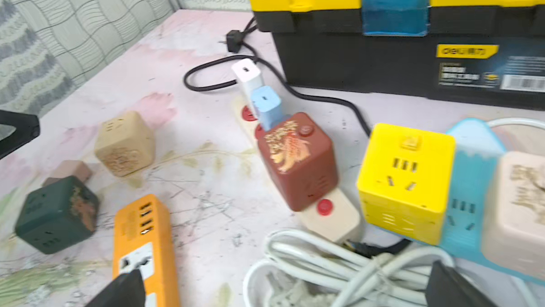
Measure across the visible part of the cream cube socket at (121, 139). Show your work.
Actual size ≈ 7.4 cm
Edge pixels: (112, 119), (136, 170)
Size in the image = √((136 − 112)² + (170 − 119)²) = 56 px
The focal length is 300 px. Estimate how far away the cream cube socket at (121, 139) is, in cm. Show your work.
Depth = focal length × actual size / size in the image = 300 × 7.4 / 56 = 39.6 cm
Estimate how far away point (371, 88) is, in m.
0.415
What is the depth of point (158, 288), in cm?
27.2
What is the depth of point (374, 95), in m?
0.422
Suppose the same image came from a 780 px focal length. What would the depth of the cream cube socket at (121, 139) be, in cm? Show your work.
Depth = focal length × actual size / size in the image = 780 × 7.4 / 56 = 103.1 cm
